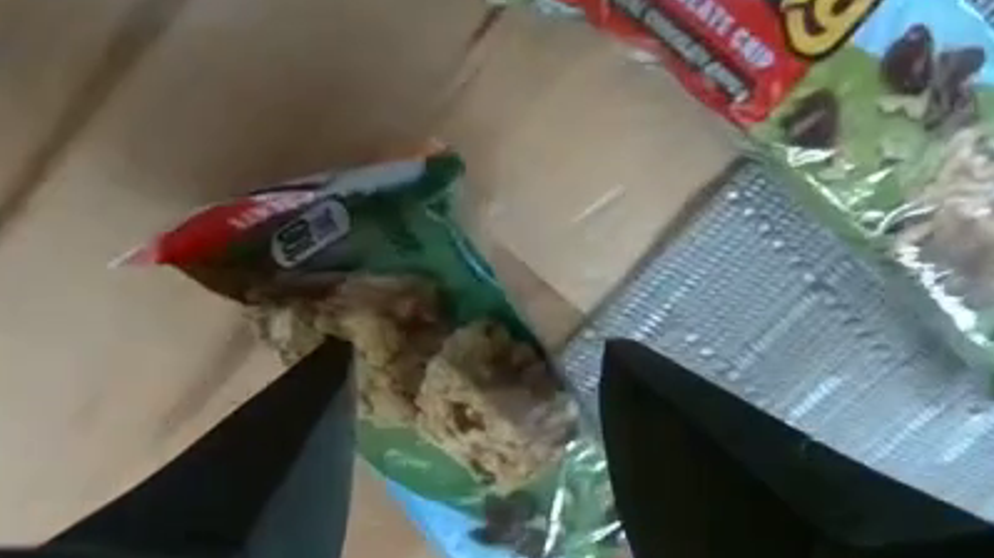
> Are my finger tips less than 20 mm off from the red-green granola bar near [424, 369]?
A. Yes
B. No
A
